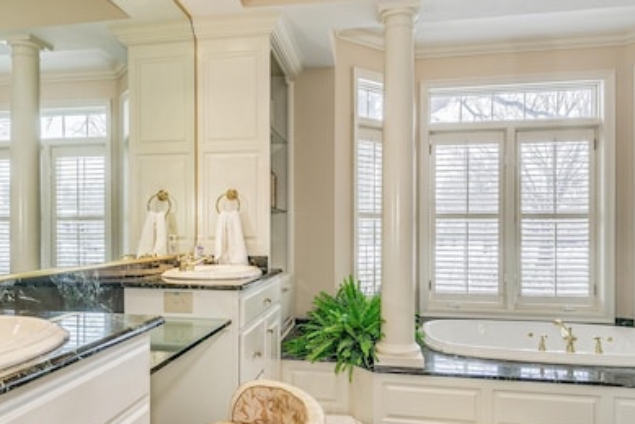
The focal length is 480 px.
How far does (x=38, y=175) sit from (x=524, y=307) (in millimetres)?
3807

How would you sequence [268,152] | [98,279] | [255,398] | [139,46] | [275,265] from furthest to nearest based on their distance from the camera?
[275,265] → [268,152] → [139,46] → [98,279] → [255,398]

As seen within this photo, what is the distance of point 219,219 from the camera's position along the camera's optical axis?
9.57 ft

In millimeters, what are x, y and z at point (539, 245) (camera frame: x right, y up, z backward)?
(1865, -296, -4215)

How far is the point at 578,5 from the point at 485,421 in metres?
2.46

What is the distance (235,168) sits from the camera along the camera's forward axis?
2.99 metres

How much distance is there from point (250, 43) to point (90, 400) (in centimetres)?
248

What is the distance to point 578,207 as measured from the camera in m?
4.19

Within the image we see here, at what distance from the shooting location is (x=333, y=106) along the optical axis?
398 cm

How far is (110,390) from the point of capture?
1.08 meters

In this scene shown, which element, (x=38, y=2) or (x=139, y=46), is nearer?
(x=38, y=2)

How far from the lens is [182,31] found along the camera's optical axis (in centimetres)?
288

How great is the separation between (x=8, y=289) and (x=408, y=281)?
2.14 meters

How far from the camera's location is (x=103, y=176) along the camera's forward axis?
210 centimetres

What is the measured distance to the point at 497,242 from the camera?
4.26m

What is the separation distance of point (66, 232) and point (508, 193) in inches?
140

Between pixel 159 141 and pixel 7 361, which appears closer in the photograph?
pixel 7 361

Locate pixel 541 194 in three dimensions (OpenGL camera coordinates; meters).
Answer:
(1.87, 0.13, -4.22)

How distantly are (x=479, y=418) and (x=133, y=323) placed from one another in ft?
7.31

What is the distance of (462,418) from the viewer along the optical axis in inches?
108

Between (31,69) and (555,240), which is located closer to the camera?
(31,69)

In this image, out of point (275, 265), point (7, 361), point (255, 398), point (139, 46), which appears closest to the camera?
point (7, 361)

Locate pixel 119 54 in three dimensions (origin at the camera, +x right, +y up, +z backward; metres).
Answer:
(-0.96, 0.75, -2.30)
